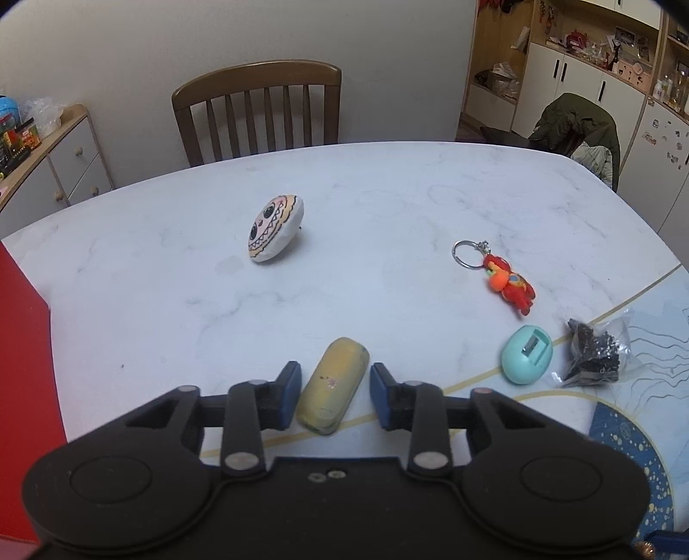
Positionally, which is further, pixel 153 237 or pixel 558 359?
pixel 153 237

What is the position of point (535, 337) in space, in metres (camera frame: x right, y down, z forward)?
(0.120, 0.026, 0.168)

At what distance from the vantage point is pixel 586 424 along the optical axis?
148 millimetres

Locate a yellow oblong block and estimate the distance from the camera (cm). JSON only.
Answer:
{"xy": [334, 386], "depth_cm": 15.6}

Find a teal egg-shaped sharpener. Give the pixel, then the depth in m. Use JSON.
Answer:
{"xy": [526, 354], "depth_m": 0.162}

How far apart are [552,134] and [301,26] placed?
3.996 feet

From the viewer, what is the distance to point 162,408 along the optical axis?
0.081 meters

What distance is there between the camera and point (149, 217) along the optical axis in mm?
272

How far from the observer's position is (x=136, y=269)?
0.227 metres

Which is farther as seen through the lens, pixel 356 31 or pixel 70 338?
pixel 356 31

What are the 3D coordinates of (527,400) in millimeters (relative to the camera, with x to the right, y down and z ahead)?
(115, 64, 163)

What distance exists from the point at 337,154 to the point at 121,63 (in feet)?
2.717

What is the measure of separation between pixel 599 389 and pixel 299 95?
941 millimetres

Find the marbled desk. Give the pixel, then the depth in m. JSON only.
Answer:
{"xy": [172, 302], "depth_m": 0.207}

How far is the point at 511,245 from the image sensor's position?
0.253 metres

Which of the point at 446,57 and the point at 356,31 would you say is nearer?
the point at 356,31

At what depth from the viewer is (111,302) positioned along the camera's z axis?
0.674ft

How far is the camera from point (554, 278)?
0.229 metres

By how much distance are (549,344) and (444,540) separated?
171 millimetres

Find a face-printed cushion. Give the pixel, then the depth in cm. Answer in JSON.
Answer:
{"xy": [276, 228], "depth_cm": 20.9}

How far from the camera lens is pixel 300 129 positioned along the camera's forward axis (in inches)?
34.28
